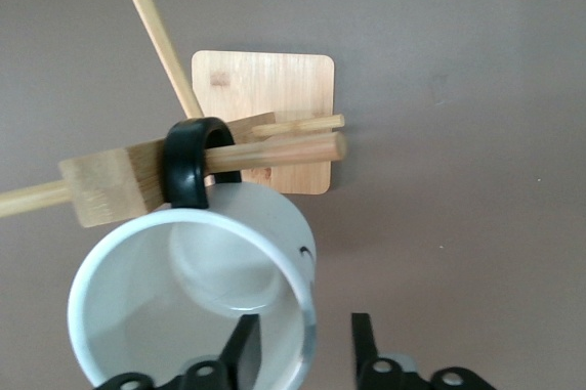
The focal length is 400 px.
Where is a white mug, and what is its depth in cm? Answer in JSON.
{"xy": [162, 290], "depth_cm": 20.3}
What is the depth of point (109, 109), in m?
0.464
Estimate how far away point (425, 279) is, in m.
0.507
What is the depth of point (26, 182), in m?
0.485
